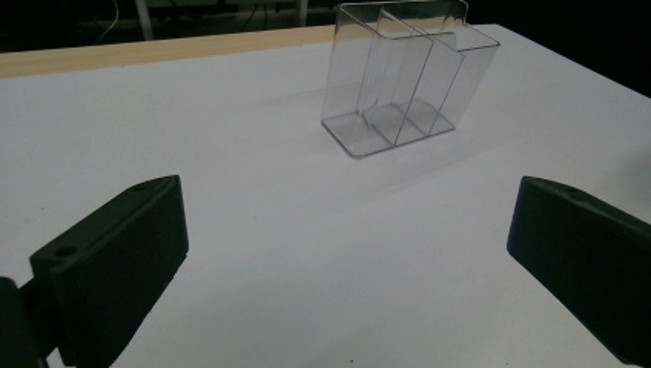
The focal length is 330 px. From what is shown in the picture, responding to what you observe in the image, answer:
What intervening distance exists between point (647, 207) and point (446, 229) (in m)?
0.20

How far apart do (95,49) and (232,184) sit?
11.13 inches

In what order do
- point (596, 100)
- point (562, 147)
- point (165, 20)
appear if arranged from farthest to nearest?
point (165, 20) → point (596, 100) → point (562, 147)

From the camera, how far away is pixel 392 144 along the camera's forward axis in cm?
29.1

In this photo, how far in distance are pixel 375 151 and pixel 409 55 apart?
0.09m

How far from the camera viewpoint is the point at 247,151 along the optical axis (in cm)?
26.8

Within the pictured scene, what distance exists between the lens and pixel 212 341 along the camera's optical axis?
16.6 centimetres

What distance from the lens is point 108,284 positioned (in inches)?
2.37

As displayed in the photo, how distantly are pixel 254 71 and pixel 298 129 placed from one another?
0.11 metres

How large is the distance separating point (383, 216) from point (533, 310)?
108 mm

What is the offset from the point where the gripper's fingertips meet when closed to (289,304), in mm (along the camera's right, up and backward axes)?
(-30, -65, -73)

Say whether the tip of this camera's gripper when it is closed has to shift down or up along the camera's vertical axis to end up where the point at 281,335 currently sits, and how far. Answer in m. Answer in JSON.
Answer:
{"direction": "down", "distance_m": 0.077}

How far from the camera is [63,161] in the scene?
0.769 ft

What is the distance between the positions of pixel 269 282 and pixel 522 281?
163 mm

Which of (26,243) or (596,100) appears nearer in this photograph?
(26,243)

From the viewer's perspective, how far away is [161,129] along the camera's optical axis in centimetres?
27.2

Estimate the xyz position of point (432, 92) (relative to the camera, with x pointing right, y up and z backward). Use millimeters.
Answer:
(86, 74, -268)

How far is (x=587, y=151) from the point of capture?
0.34m

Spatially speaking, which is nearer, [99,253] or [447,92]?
[99,253]

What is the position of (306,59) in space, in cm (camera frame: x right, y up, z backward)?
(-2.3, 14.8, -39.2)

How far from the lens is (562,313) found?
20.3 cm

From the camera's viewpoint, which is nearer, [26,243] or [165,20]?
[26,243]

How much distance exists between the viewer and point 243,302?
0.597ft

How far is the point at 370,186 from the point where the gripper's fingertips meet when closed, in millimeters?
149

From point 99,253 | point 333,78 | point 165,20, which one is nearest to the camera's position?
point 99,253

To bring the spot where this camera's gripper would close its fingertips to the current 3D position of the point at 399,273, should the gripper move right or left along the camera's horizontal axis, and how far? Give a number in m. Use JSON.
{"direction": "right", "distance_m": 0.036}

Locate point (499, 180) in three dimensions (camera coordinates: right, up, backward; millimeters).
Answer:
(149, 4, -284)
